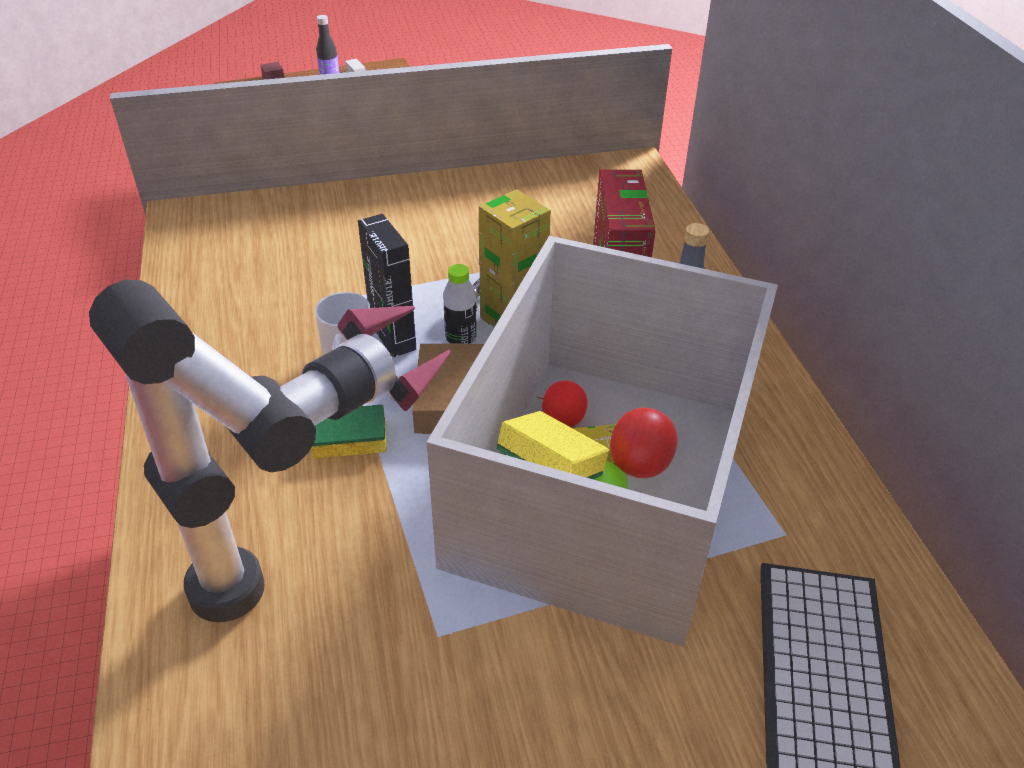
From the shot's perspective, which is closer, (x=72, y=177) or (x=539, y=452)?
(x=539, y=452)

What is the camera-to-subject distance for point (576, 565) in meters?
1.00

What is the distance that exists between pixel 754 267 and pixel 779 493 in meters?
0.60

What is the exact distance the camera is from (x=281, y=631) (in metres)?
1.04

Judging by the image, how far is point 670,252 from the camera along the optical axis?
158.6 cm

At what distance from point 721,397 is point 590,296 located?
0.23 m

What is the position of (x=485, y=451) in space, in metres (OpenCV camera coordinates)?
(-0.027, 0.069, 0.948)

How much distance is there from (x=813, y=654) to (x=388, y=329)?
71.6 centimetres

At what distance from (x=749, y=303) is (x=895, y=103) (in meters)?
0.33

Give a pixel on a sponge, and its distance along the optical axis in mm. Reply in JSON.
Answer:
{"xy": [352, 434], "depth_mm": 1224}

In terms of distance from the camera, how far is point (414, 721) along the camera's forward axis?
96.8cm

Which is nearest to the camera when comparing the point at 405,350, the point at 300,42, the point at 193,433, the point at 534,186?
the point at 193,433

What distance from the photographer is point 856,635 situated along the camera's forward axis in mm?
1032

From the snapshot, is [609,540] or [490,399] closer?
[609,540]

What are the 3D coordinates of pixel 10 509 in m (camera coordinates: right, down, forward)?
(-1.226, 0.307, 2.274)

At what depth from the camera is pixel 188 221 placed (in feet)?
5.38

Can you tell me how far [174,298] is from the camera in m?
1.48

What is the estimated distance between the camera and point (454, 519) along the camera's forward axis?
1.03 meters
